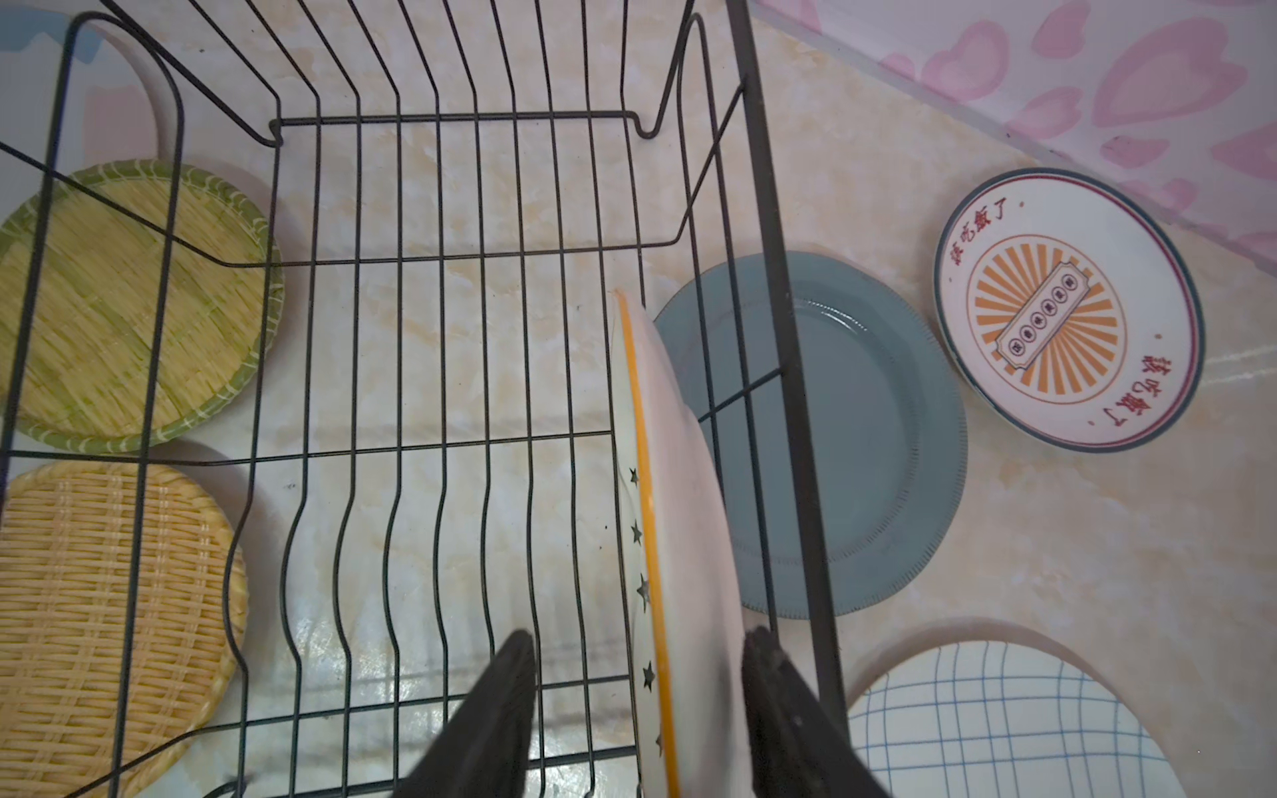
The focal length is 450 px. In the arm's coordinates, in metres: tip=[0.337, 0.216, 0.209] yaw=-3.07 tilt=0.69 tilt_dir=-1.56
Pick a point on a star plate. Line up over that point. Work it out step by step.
Star plate: at (664, 552)
Spot straight below the gripper: (615, 557)
Error right in the image ≈ 0.005 m
Error up in the image ≈ 0.021 m
Image right, in the arm's axes = (cos(yaw), sin(yaw)) = (cos(-3.07), sin(-3.07)) = (-0.997, -0.072)
Image up, in the arm's axes = (-sin(yaw), cos(yaw)) = (0.072, -0.997)
Move = error right × image right + error up × image up = 0.005 × (-0.997, -0.072) + 0.021 × (0.072, -0.997) = (-0.003, -0.021) m
Target = tip + move = (0.337, 0.216) + (-0.003, -0.021) = (0.334, 0.195) m
Distance to move = √((-0.003)² + (-0.021)²) = 0.021 m
Lined up already (within 0.02 m)? 0.021 ≥ 0.02, so no
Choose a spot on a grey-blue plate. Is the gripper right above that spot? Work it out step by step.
Grey-blue plate: at (850, 441)
Spot straight below the gripper: (615, 557)
Error right in the image ≈ 0.160 m
Error up in the image ≈ 0.070 m
Image right, in the arm's axes = (cos(yaw), sin(yaw)) = (cos(-3.07), sin(-3.07)) = (-0.997, -0.072)
Image up, in the arm's axes = (-sin(yaw), cos(yaw)) = (0.072, -0.997)
Move = error right × image right + error up × image up = 0.160 × (-0.997, -0.072) + 0.070 × (0.072, -0.997) = (-0.154, -0.081) m
Target = tip + move = (0.337, 0.216) + (-0.154, -0.081) = (0.183, 0.135) m
Distance to move = √((-0.154)² + (-0.081)²) = 0.174 m
Lined up (within 0.02 m)? 0.174 ≥ 0.02, so no
